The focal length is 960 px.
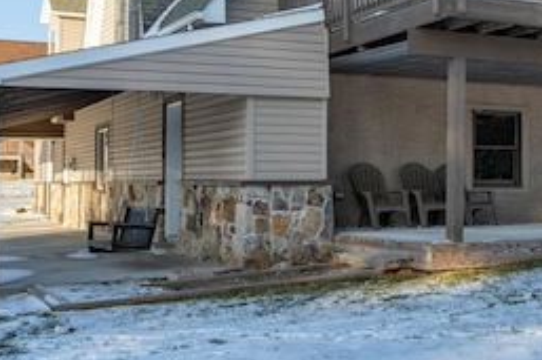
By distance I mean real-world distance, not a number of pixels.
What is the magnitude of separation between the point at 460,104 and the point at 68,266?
552cm

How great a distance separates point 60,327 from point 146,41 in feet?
11.3

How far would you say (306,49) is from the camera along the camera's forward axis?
1170 centimetres

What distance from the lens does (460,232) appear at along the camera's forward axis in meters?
10.4

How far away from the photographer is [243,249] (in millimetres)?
11661

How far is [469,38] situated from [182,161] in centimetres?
559

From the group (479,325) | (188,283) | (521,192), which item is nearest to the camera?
(479,325)

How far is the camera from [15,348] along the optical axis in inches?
301

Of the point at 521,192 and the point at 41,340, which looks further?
the point at 521,192

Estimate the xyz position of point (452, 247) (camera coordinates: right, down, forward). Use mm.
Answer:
(1950, 732, 10306)

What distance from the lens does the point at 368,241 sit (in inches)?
442

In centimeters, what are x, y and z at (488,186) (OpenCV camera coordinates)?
(327, 11, 1431)

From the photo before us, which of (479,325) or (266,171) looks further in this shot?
(266,171)

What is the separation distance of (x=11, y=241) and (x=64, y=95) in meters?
3.49

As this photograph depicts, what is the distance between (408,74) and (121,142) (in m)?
6.18

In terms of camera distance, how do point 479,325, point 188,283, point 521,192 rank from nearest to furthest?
point 479,325 < point 188,283 < point 521,192

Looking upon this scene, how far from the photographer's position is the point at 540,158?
14578 mm

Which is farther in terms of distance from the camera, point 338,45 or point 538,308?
point 338,45

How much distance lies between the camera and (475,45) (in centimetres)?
1039

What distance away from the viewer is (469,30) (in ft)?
33.7

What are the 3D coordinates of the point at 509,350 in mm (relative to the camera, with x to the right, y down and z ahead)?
(1616, 1161, 6508)

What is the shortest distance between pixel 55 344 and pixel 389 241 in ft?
14.3

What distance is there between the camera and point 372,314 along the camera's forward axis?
8.24 metres
